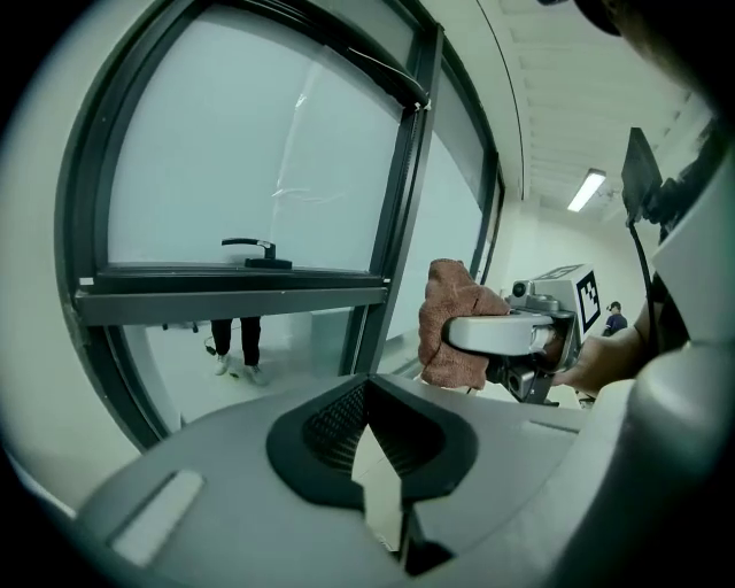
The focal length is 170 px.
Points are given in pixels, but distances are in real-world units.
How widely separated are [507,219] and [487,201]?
1.299 meters

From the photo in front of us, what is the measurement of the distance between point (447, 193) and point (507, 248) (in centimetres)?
250.1

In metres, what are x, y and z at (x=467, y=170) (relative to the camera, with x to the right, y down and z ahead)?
(0.852, -1.041, 1.182)

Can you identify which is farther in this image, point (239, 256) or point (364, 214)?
point (364, 214)

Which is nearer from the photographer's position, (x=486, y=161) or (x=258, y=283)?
(x=258, y=283)

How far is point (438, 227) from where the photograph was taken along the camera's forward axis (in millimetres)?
1031

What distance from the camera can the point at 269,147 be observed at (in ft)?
1.038

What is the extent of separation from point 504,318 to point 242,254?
1.624 feet

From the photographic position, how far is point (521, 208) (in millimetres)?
2362

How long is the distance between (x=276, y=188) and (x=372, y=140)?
1.320 feet

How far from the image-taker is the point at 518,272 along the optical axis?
2.517 m

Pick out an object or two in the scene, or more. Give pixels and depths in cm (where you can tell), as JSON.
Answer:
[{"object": "glass", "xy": [253, 160]}, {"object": "cloth", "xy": [435, 312], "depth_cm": 14.7}]

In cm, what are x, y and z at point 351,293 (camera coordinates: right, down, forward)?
(-5.5, 0.5, 57.4)

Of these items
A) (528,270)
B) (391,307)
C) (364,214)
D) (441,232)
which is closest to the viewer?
(364,214)

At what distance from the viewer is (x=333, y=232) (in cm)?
52.8

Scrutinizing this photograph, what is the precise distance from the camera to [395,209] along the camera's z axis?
0.607 metres

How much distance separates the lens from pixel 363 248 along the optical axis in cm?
64.0

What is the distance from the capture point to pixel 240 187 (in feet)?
1.017
